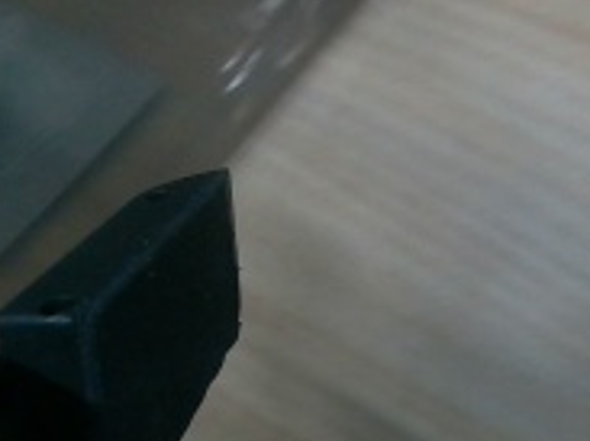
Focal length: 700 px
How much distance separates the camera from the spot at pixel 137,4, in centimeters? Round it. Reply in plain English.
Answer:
Relative to the camera, the spot at pixel 137,4 sits at a depth of 18cm.
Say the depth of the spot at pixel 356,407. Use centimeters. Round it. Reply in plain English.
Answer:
Looking through the camera, the spot at pixel 356,407 is about 12cm away.
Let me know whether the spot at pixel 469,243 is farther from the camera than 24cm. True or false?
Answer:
False
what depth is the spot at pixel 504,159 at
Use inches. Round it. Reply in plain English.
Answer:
In this image, the depth of the spot at pixel 504,159 is roughly 5in.
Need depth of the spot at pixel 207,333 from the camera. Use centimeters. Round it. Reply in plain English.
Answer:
Seen from the camera, the spot at pixel 207,333 lies at a depth of 9cm.
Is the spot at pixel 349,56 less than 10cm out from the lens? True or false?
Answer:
False
